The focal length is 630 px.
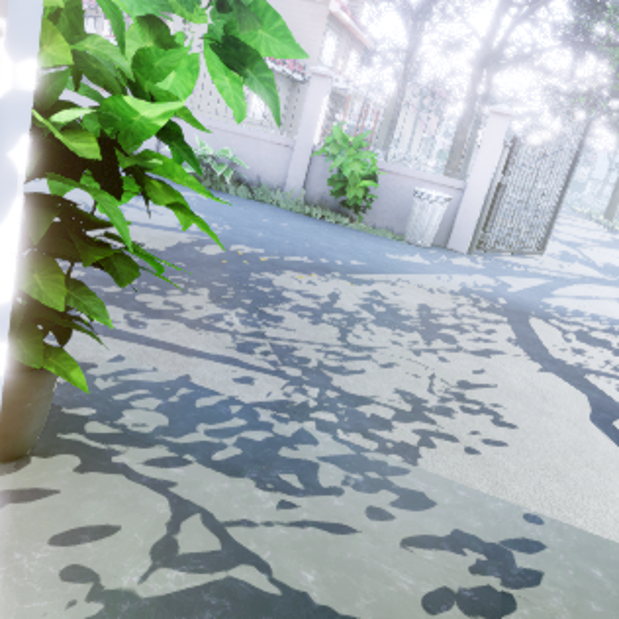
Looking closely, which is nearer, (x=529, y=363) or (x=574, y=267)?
(x=529, y=363)

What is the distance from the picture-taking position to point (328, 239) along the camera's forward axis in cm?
962

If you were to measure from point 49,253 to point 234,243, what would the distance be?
19.6 ft

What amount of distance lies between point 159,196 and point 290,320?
3520mm

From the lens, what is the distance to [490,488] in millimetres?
3363

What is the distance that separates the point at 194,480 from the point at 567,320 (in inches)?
279

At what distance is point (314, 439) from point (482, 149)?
9.45 metres

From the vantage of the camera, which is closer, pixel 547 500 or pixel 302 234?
pixel 547 500

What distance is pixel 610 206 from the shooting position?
42.8 metres

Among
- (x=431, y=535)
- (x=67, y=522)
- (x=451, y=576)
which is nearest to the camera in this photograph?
(x=67, y=522)

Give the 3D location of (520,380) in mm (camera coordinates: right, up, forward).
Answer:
(1701, -592, 5279)

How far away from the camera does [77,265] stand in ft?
17.2

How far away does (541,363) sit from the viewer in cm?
595

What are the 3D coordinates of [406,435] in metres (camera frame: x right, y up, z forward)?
(0.55, -0.74, 3.71)

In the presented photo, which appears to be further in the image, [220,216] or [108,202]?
[220,216]

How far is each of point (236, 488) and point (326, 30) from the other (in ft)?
95.4

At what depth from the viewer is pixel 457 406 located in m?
4.37

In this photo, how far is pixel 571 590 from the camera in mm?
2432

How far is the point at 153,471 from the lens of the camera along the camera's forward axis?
209 centimetres

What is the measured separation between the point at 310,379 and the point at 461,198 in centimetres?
840

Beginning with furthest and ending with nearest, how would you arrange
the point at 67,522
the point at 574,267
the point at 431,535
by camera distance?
the point at 574,267 > the point at 431,535 > the point at 67,522

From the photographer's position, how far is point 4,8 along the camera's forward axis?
0.90m

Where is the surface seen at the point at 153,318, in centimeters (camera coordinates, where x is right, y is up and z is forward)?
(-115, -7, 450)
